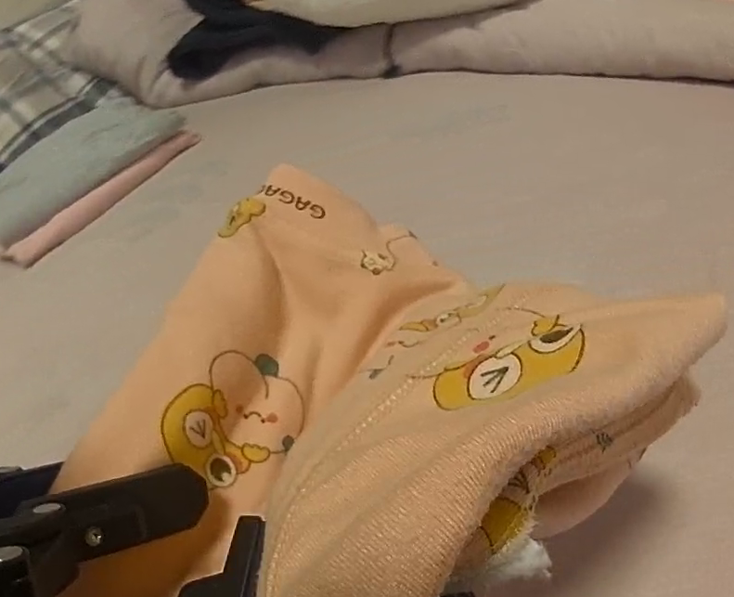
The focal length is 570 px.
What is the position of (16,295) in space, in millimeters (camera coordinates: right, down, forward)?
(-345, -14, 492)

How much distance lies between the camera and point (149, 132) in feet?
2.008

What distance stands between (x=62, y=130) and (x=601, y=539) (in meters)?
0.733

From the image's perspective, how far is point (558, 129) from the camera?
45.2 cm

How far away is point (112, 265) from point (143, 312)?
0.111 meters

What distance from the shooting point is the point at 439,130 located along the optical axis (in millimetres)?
500

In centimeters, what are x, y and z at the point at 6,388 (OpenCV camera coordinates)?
(-27.5, 6.0, 37.1)

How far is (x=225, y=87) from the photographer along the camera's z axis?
783 millimetres

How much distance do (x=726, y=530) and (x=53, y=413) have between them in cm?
37.6

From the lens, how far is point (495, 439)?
8.0 centimetres

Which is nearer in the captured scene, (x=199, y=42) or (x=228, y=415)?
(x=228, y=415)

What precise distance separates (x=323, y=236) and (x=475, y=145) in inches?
11.71

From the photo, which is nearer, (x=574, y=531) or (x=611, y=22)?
(x=574, y=531)

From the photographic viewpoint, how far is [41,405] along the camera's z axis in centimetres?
33.9

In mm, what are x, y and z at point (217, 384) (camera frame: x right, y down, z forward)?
(-45, 25, 165)

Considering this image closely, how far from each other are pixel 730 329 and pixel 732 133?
248 mm

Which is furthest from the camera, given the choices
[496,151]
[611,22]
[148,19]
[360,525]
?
[148,19]

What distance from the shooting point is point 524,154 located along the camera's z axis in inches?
16.80

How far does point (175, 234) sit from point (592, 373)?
44.3 cm

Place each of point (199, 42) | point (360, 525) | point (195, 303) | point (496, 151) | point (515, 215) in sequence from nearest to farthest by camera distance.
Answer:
point (360, 525), point (195, 303), point (515, 215), point (496, 151), point (199, 42)

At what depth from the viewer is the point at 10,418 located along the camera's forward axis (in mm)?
338

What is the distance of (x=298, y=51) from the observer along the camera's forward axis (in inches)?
27.89

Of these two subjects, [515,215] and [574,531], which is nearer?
[574,531]
